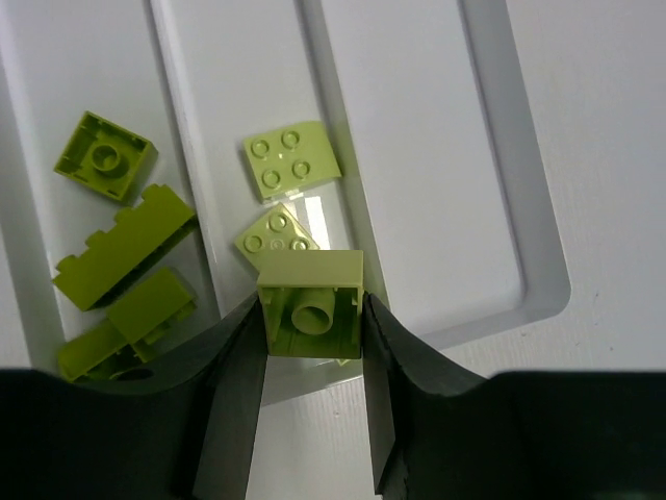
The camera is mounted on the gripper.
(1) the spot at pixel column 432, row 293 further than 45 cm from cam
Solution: no
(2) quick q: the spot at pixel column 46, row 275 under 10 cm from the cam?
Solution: no
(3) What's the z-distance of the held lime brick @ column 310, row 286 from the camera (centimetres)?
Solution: 12.2 cm
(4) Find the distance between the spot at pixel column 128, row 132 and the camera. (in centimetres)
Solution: 18.7 cm
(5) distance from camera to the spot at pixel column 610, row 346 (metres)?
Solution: 0.269 m
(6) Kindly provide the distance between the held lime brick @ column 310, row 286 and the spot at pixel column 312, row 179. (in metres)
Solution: 0.100 m
